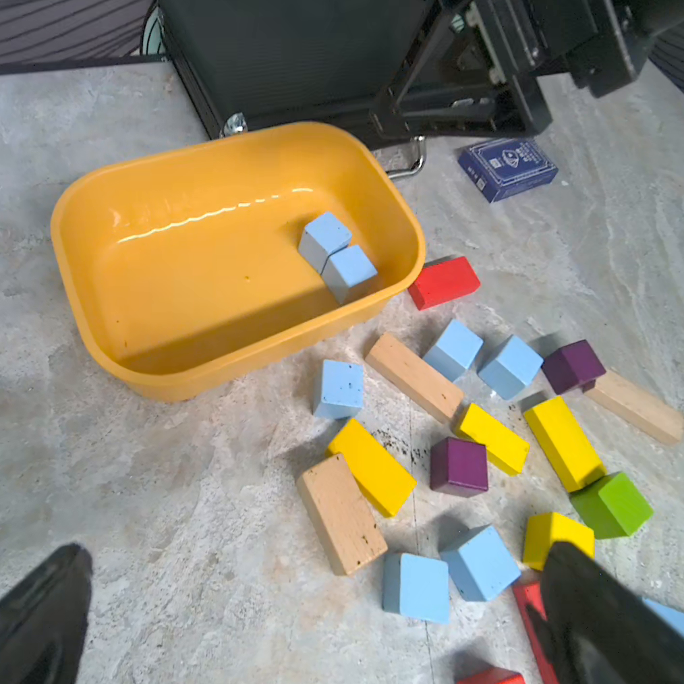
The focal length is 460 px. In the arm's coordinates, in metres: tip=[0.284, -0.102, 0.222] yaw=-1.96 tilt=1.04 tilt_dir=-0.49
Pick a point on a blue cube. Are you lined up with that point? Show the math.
Blue cube: at (510, 369)
Going straight down, the gripper lands at: (257, 588)
Error right in the image ≈ 0.179 m
Error up in the image ≈ 0.133 m
Image right, in the arm's axes = (cos(yaw), sin(yaw)) = (cos(-1.96), sin(-1.96)) = (-0.379, -0.925)
Image up, in the arm's axes = (-sin(yaw), cos(yaw)) = (0.925, -0.379)
Move = error right × image right + error up × image up = 0.179 × (-0.379, -0.925) + 0.133 × (0.925, -0.379) = (0.055, -0.216) m
Goal = tip + move = (0.284, -0.102) + (0.055, -0.216) = (0.339, -0.318) m
Distance to move = √(0.055² + (-0.216)²) = 0.223 m
Lined up (within 0.02 m)? 0.223 ≥ 0.02, so no
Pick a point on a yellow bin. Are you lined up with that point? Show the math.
Yellow bin: at (195, 293)
Going straight down, the gripper lands at: (257, 588)
Error right in the image ≈ -0.062 m
Error up in the image ≈ 0.184 m
Image right, in the arm's axes = (cos(yaw), sin(yaw)) = (cos(-1.96), sin(-1.96)) = (-0.379, -0.925)
Image up, in the arm's axes = (-sin(yaw), cos(yaw)) = (0.925, -0.379)
Move = error right × image right + error up × image up = -0.062 × (-0.379, -0.925) + 0.184 × (0.925, -0.379) = (0.194, -0.012) m
Goal = tip + move = (0.284, -0.102) + (0.194, -0.012) = (0.478, -0.114) m
Distance to move = √(0.194² + (-0.012)²) = 0.194 m
Lined up (within 0.02 m)? 0.194 ≥ 0.02, so no
